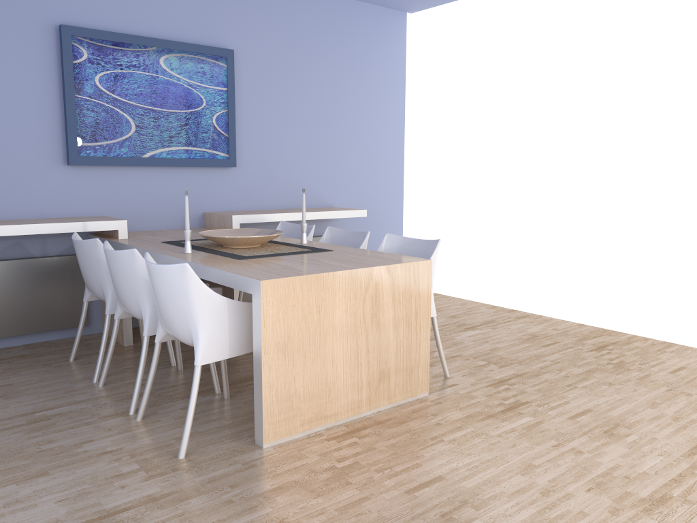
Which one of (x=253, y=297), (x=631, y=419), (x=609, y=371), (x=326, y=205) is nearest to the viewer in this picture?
(x=253, y=297)

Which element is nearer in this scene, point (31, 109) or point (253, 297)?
point (253, 297)

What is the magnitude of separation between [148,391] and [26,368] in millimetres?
1229

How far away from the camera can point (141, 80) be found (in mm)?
4273

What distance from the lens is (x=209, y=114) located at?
4.63 meters

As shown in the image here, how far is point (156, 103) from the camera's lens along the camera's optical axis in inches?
172

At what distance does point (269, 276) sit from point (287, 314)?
0.18m

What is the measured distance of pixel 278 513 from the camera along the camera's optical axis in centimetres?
205

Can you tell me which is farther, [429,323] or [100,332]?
[100,332]

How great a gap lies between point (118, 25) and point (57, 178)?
115 centimetres

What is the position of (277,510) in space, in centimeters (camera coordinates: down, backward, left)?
(86, -208, 24)

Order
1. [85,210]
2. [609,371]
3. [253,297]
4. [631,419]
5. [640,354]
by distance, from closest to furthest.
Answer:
[253,297]
[631,419]
[609,371]
[640,354]
[85,210]

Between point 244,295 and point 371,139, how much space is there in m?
1.96

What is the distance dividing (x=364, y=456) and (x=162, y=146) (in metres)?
2.92

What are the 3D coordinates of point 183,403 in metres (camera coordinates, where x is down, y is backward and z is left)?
(0.71, -3.03, 0.83)

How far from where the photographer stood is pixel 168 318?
2.57 m

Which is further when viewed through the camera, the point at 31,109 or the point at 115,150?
the point at 115,150

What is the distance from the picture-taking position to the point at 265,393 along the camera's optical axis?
2513 millimetres

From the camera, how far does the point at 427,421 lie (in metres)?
2.82

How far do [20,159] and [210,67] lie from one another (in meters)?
1.51

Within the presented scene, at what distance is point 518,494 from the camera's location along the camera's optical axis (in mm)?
2192

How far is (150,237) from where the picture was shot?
404cm

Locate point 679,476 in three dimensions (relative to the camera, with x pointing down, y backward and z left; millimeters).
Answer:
(827, -2326, -1276)
